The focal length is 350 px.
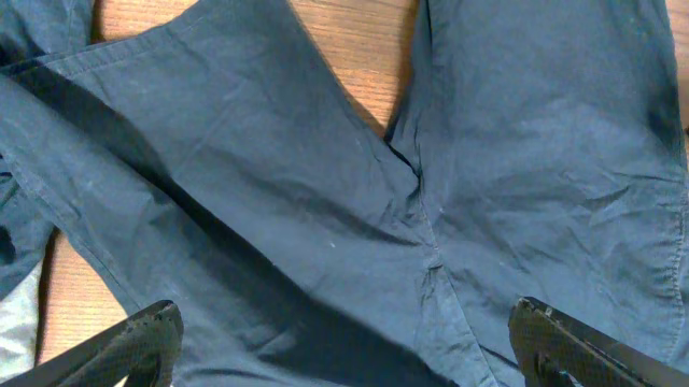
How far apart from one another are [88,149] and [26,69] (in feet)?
0.215

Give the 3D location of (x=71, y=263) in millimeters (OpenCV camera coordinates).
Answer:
(-219, 56, 275)

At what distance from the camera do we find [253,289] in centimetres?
29.3

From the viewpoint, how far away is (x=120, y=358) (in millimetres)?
70

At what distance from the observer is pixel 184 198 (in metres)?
0.286

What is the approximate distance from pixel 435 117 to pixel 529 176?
0.106 m

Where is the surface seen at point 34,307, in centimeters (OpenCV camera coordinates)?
(-23.2, 8.5, 25.7)

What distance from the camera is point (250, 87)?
293mm

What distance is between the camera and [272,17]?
0.971ft

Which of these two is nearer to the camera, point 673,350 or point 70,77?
point 70,77

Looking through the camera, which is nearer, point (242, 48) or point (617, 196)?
point (242, 48)

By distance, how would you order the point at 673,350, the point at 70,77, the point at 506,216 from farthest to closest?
the point at 673,350 → the point at 506,216 → the point at 70,77

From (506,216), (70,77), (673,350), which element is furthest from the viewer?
(673,350)

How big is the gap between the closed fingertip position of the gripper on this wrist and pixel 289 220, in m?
0.208

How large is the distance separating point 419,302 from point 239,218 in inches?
6.82

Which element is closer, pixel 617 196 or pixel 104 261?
pixel 104 261

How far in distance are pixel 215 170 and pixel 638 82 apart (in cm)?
41.2

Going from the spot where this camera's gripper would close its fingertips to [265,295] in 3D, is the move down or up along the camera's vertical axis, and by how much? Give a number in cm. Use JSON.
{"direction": "down", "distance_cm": 5.2}

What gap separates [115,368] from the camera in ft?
0.226

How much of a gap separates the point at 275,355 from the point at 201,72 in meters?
0.245

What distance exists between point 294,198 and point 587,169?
0.281 meters

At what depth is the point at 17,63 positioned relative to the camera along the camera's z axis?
0.242 m

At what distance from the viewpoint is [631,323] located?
1.117 feet

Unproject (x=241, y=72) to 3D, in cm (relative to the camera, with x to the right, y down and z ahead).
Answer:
(-8.9, -10.2, 29.2)

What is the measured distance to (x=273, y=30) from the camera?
0.971 ft

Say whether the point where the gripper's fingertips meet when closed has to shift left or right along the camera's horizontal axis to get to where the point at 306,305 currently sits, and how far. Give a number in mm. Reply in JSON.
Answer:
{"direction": "left", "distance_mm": 34}

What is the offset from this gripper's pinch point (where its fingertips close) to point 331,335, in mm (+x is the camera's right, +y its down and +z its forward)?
(-13, 89, 206)
